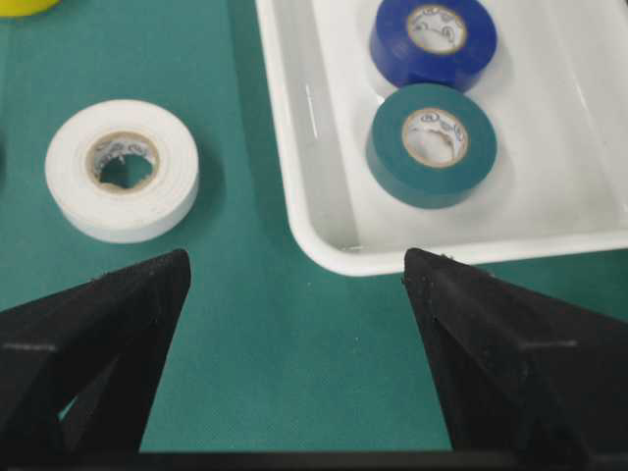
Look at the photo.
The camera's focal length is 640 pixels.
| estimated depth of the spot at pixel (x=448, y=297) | 12.1 centimeters |
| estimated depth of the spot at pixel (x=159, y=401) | 30.1 centimeters |
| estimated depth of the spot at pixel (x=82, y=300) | 11.1 centimeters |
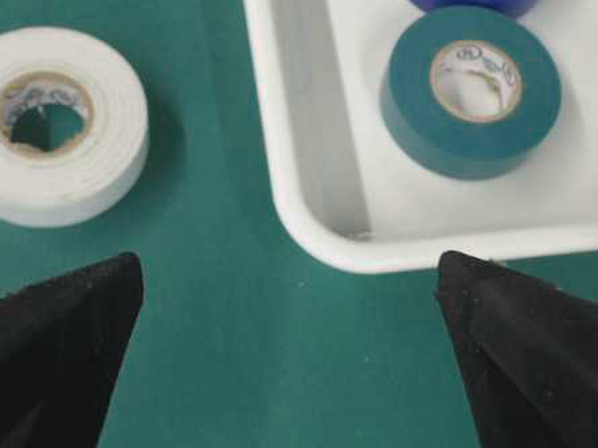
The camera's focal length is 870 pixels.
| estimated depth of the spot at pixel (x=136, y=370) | 30.9 centimeters |
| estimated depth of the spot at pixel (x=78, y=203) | 30.9 centimeters |
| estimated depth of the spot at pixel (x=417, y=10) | 38.5 centimeters |
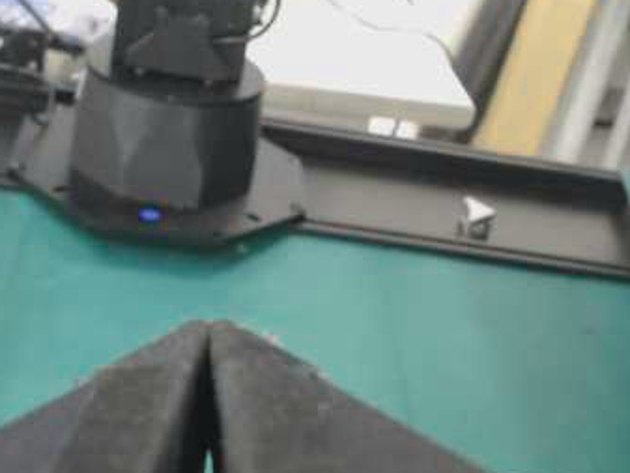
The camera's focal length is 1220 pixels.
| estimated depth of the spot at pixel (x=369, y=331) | 72.6 centimeters |
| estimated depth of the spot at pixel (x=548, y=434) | 67.1 centimeters |
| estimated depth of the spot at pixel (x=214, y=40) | 73.9 centimeters |
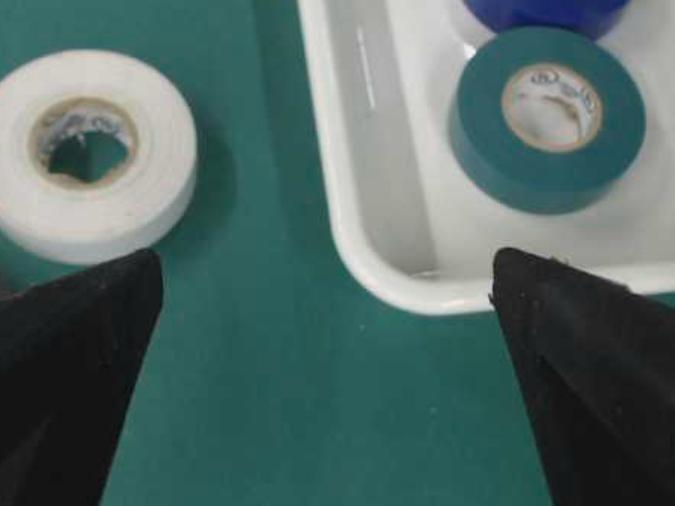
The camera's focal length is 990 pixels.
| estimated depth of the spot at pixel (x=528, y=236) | 36.2 centimeters |
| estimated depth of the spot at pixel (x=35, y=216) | 32.0 centimeters |
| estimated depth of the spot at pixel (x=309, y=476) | 31.8 centimeters |
